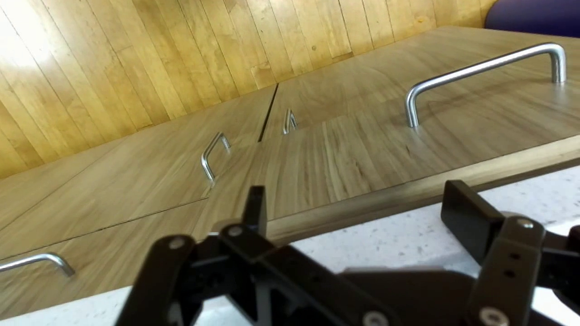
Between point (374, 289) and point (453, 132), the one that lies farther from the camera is point (453, 132).
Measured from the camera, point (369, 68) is 0.672 meters away.
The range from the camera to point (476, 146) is 0.194 meters.
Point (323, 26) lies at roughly 0.895 meters from the camera.
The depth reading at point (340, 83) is 0.634 meters.
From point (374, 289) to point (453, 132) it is 0.163 meters.
